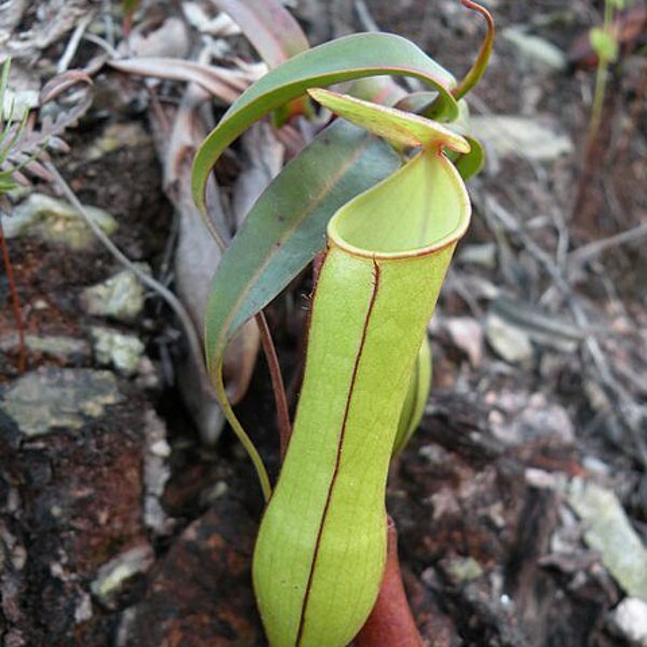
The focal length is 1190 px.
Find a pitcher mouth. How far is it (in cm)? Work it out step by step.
Location: (399, 229)
Opposite edges: (332, 244), (464, 186)
Apparent size = √((464 − 332)² + (244 − 186)²) = 144 px
True size ≈ 3.8 cm
Distance = focal length × true size ÷ apparent size = 1190 × 3.8 ÷ 144 = 31.4 cm
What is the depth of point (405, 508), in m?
0.40
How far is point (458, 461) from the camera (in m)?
0.41
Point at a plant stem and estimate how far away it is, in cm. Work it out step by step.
Location: (275, 383)
Opposite edges: (262, 312), (282, 460)
Apparent size = √((282 − 262)² + (460 − 312)²) = 149 px
True size ≈ 4.3 cm
Distance = focal length × true size ÷ apparent size = 1190 × 4.3 ÷ 149 = 34.3 cm
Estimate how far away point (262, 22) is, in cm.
36.9
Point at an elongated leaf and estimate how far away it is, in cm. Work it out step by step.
Location: (322, 74)
Opposite edges: (196, 155), (419, 50)
Apparent size = √((419 − 196)² + (155 − 50)²) = 246 px
True size ≈ 6.5 cm
Distance = focal length × true size ÷ apparent size = 1190 × 6.5 ÷ 246 = 31.4 cm
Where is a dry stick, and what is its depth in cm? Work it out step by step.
Location: (134, 270)
Opposite edges: (45, 162), (209, 383)
Apparent size = √((209 − 45)² + (383 − 162)²) = 275 px
True size ≈ 8.9 cm
Distance = focal length × true size ÷ apparent size = 1190 × 8.9 ÷ 275 = 38.5 cm
